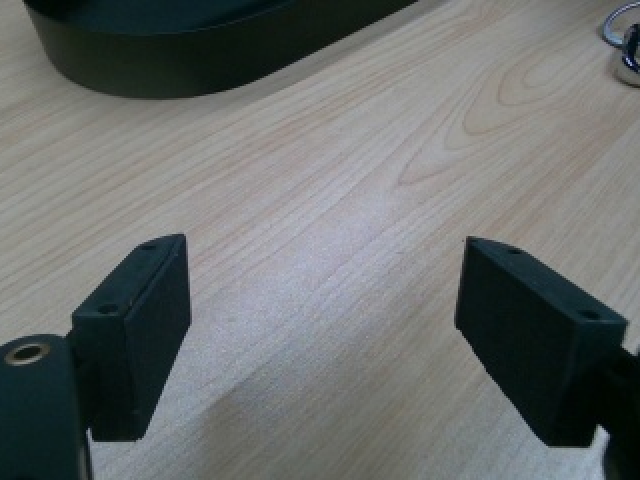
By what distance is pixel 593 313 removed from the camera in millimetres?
70

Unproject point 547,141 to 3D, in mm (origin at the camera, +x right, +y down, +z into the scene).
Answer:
(95, -42, 191)

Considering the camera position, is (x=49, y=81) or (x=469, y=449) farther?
(x=49, y=81)

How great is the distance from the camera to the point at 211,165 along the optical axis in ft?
0.565

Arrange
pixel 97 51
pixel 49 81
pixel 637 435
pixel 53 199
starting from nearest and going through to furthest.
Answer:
pixel 637 435
pixel 53 199
pixel 97 51
pixel 49 81

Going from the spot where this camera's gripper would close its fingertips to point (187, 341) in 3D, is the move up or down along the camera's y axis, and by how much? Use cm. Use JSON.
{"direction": "down", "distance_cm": 2.2}

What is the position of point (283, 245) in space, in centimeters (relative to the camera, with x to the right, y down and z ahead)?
(-1.3, 0.2, 15.0)

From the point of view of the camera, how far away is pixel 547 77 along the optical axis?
0.731 feet

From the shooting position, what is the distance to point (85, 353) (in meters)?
0.063

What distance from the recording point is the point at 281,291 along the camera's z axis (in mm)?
138

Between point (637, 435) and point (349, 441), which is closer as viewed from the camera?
point (637, 435)

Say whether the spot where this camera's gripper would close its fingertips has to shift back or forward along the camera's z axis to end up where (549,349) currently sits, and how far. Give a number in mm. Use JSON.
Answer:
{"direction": "back", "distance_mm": 41}

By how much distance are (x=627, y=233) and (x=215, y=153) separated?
0.155 metres

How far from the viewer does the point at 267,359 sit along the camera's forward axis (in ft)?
0.407

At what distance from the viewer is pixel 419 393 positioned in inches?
4.77

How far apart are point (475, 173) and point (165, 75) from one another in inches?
5.46

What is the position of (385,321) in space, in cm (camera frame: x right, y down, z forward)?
(1.9, 2.5, 13.4)

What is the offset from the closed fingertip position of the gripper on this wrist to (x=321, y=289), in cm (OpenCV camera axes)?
(0.1, 0.8, 2.6)

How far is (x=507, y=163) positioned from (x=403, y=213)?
0.176 ft

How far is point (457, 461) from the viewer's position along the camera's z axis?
0.111m

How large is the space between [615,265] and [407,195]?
72 mm

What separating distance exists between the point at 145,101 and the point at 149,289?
152mm

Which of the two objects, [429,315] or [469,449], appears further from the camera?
[429,315]

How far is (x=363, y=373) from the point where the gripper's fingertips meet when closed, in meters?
0.034

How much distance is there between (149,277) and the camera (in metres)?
0.075

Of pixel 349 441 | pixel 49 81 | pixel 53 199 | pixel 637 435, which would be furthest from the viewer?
pixel 49 81

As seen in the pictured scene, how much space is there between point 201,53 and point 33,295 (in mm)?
120
